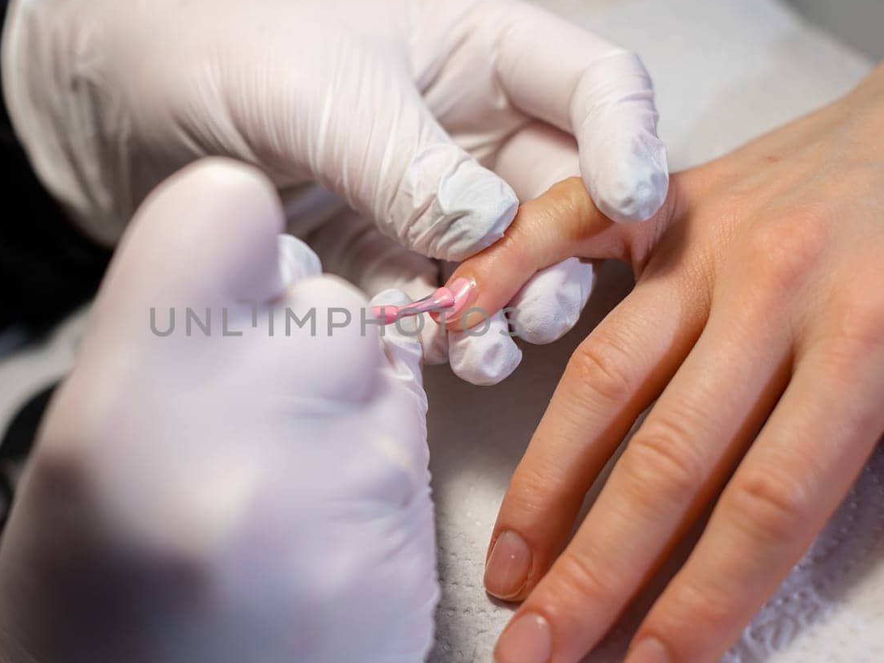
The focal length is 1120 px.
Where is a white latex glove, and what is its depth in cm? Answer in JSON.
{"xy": [333, 104], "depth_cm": 22.4}
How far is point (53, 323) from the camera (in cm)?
32.0
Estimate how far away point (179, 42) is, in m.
0.25
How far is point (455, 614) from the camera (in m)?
0.21
